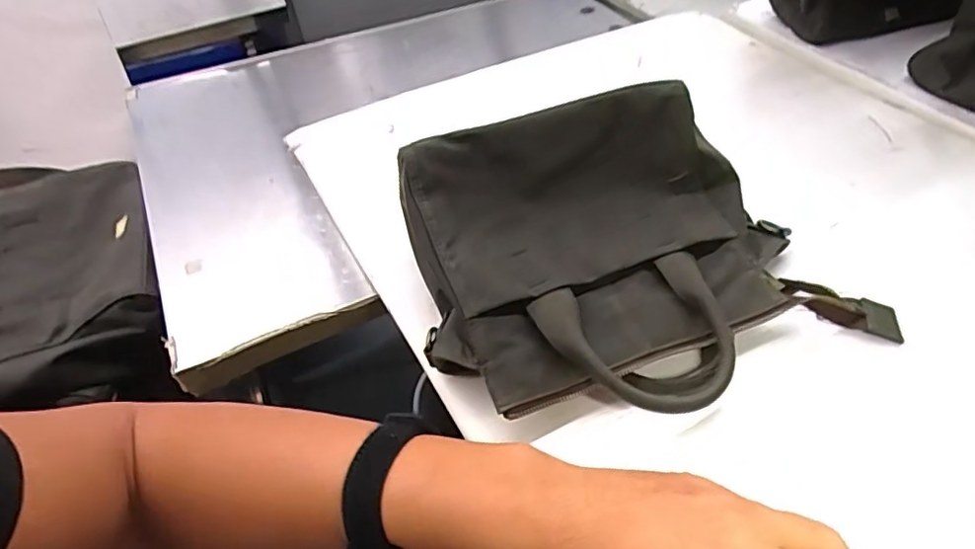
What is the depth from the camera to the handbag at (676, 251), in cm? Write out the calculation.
Edges: (495, 409), (892, 308)
Physical size across the line of sight ≈ 30.2 cm
Apparent size = sqrt((892 - 495)^2 + (409 - 308)^2) = 410 px
Focal length ≈ 580 px
Distance from the camera = focal length * physical size / apparent size = 580 * 30.2 / 410 = 42.7 cm
